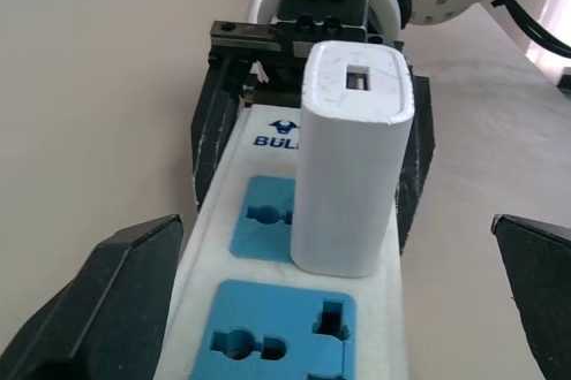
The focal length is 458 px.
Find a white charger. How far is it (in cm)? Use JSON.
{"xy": [352, 155], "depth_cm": 10.3}
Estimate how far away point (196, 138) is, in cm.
17.9
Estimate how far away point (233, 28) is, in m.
0.192
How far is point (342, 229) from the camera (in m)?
0.115
